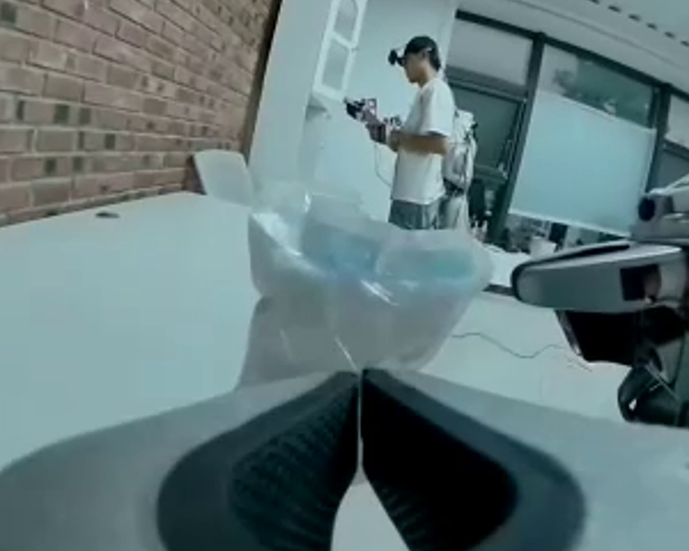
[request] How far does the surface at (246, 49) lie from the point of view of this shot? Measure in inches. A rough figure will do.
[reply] It's 54 inches away.
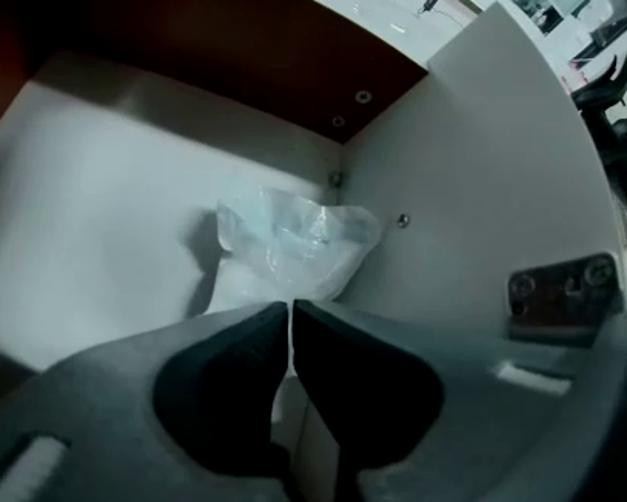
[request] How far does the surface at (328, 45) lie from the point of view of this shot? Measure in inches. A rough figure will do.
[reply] It's 4 inches away.
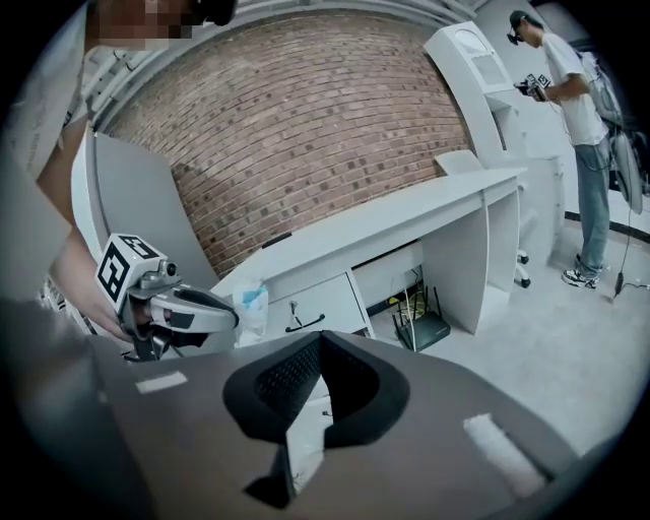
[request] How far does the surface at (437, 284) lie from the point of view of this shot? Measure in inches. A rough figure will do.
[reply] It's 30 inches away.
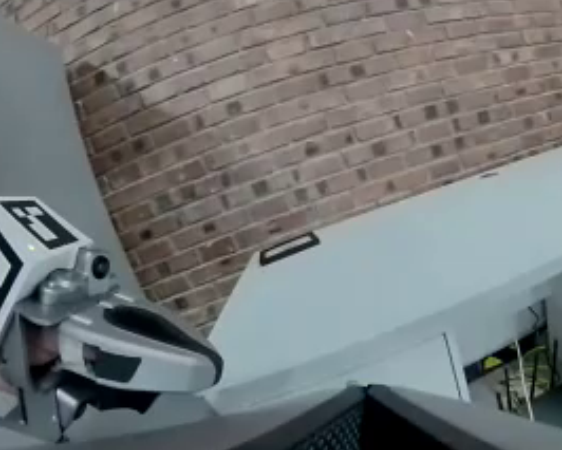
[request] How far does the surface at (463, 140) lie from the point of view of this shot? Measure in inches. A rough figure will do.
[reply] It's 34 inches away.
